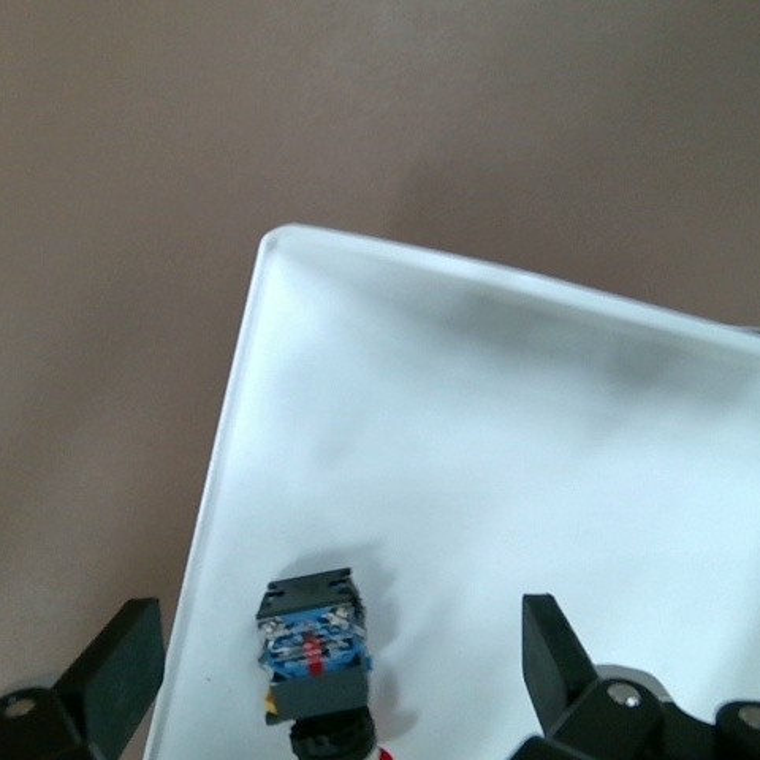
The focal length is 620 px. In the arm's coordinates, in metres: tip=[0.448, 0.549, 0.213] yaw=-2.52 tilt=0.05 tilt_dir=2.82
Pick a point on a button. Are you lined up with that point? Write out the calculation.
Button: at (312, 640)
Going straight down, the gripper lands at: (348, 486)
Gap right in the image ≈ -0.013 m
Gap up in the image ≈ -0.045 m
Image right, in the arm's axes = (cos(yaw), sin(yaw)) = (cos(-2.52), sin(-2.52)) = (-0.813, -0.582)
Image up, in the arm's axes = (-sin(yaw), cos(yaw)) = (0.582, -0.813)
Move = gap right · image right + gap up · image up = -0.013 · (-0.813, -0.582) + (-0.045) · (0.582, -0.813) = (-0.016, 0.044) m
Goal = tip + move = (0.448, 0.549) + (-0.016, 0.044) = (0.432, 0.593) m
Length of the move = √((-0.016)² + 0.044²) = 0.047 m
Lined up (within 0.02 m)? 0.047 ≥ 0.02, so no
